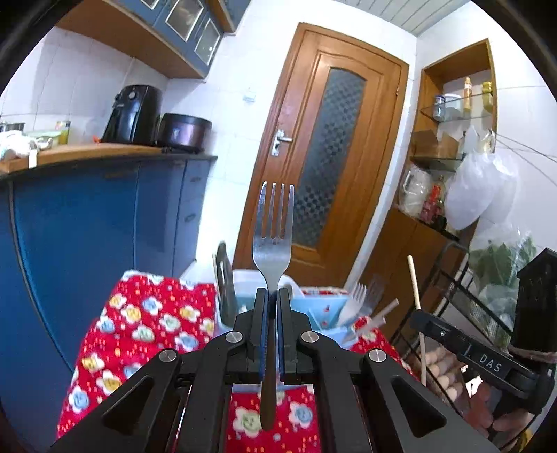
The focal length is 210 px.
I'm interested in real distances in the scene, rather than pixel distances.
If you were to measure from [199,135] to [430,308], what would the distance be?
140.3cm

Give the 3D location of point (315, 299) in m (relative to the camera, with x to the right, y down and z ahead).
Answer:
(0.056, 0.082, 0.280)

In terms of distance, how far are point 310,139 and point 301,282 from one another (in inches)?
40.19

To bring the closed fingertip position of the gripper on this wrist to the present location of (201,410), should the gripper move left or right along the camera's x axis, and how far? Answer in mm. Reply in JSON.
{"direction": "left", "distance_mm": 20}

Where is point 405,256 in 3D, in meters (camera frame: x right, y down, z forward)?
(0.689, 0.093, 0.985)

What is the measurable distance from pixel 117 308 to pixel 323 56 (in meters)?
1.677

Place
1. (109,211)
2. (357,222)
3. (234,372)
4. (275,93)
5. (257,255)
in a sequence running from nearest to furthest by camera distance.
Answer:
1. (234,372)
2. (257,255)
3. (109,211)
4. (275,93)
5. (357,222)

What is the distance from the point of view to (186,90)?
1146 mm

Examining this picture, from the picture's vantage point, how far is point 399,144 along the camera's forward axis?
1229mm

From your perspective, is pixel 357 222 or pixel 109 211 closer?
pixel 109 211

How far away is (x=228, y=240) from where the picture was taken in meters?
1.523

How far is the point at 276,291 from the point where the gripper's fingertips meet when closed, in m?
0.007

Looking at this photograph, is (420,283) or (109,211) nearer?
(109,211)

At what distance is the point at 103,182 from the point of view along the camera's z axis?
0.428 meters

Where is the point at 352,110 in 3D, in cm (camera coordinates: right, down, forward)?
(52.3, -85.5, 118.5)

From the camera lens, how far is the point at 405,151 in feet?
3.838

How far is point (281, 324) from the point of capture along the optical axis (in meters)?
0.090

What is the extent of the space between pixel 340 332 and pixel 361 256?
140.4cm

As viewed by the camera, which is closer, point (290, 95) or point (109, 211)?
point (109, 211)

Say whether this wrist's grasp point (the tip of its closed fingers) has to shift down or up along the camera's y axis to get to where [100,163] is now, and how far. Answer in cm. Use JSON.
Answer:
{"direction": "up", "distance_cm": 22.5}

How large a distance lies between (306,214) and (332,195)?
0.706 ft

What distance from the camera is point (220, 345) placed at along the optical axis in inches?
2.88

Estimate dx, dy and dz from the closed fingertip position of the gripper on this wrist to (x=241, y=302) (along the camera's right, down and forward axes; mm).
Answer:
(-40, 42, 117)

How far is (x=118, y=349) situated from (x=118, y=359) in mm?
17

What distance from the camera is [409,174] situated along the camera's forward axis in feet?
3.552

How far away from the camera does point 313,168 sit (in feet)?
4.385

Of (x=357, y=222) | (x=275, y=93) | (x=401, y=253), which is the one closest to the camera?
(x=401, y=253)
